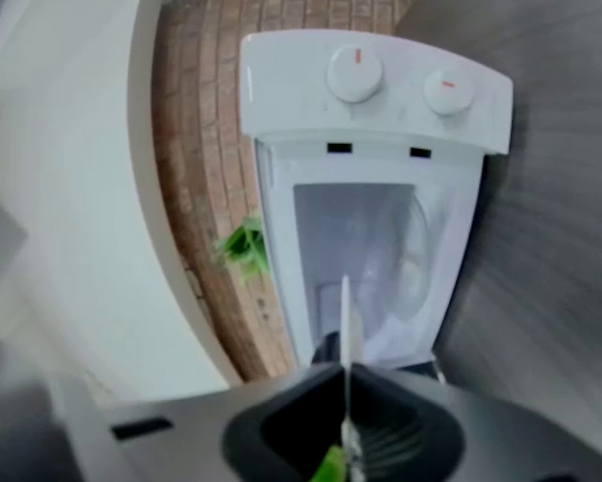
pixel (253, 146) range from camera (centimetres):
17
measured distance pixel (367, 271) to pixel (242, 136) (centimetres):
49
lens-to-pixel (187, 144) distance (centimetres):
53
pixel (163, 282) behind pixel (459, 179) (depth) (centimetres):
39
pixel (367, 271) vs pixel (512, 146) farther:
pixel (367, 271)
camera-to-pixel (242, 136) distance (centimetres):
51
